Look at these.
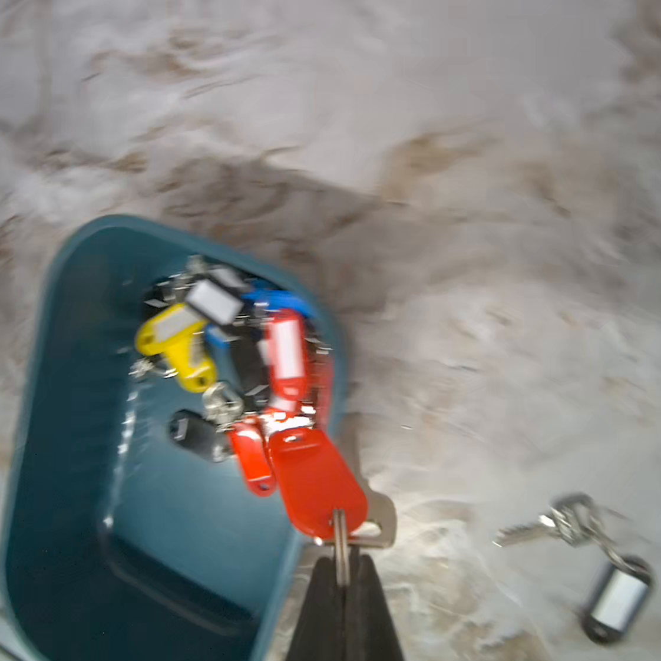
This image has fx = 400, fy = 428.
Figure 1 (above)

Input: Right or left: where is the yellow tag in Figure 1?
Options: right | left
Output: left
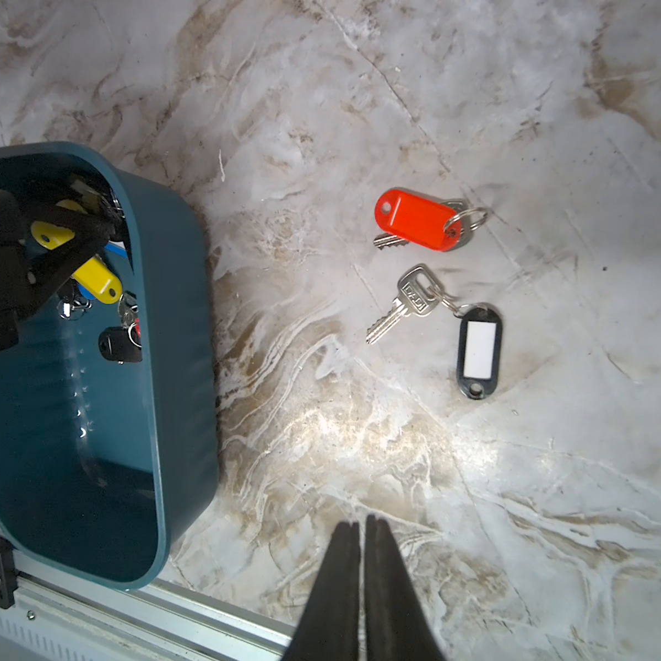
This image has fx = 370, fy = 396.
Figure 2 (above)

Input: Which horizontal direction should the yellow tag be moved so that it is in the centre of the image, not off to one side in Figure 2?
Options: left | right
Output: right
